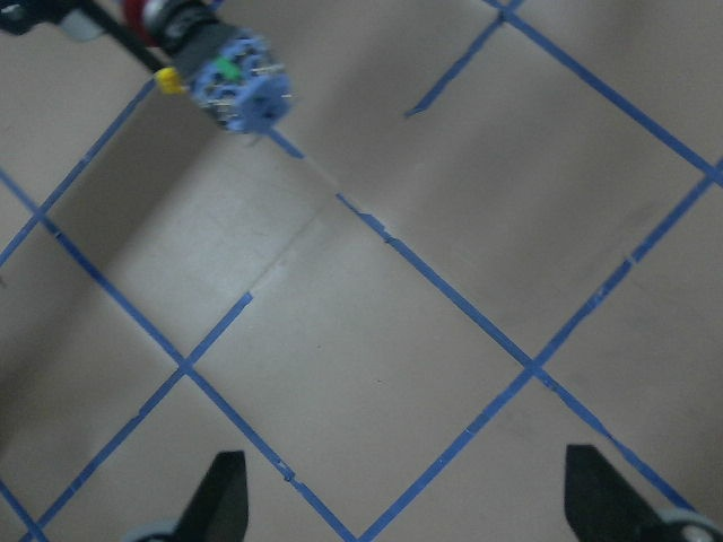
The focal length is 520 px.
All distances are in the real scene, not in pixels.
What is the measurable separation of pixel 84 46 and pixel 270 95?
41.4 centimetres

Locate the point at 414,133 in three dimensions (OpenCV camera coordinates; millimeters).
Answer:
(45, -132, 514)

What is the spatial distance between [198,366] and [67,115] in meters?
0.317

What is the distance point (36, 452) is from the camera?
556mm

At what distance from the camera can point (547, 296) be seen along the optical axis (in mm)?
484

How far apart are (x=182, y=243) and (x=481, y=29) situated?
371 mm

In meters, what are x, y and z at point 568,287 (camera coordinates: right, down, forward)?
(0.185, 0.018, 0.482)

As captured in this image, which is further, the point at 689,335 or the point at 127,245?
the point at 127,245

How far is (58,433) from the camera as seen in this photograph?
0.553 metres

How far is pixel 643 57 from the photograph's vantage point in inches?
19.08

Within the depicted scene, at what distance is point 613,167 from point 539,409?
0.766 feet

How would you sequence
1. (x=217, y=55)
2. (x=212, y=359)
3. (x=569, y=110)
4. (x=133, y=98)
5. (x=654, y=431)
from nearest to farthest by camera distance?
(x=217, y=55) → (x=654, y=431) → (x=569, y=110) → (x=212, y=359) → (x=133, y=98)

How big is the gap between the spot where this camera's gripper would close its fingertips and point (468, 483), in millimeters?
363

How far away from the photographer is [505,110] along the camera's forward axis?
0.502 metres

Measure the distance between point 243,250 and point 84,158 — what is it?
21.3 centimetres

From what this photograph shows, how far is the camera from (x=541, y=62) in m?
0.499

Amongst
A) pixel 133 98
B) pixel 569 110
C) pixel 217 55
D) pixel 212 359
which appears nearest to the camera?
pixel 217 55

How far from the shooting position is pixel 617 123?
484 mm

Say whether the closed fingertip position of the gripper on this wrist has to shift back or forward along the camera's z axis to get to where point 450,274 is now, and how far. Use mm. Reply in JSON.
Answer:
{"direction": "forward", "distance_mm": 340}

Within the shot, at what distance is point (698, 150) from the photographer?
0.472 m

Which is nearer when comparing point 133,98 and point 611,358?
point 611,358

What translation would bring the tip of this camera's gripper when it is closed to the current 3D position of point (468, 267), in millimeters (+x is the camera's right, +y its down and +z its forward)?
(85, -60, 338)

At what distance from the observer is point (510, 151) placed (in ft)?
1.635

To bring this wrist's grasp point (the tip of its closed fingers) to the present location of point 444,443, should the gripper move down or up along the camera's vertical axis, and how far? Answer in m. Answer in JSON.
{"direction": "down", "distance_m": 0.105}

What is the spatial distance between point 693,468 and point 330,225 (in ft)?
1.295

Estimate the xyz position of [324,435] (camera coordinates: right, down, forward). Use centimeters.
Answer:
(-4.2, 16.4, 50.8)

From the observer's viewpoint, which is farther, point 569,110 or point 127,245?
point 127,245
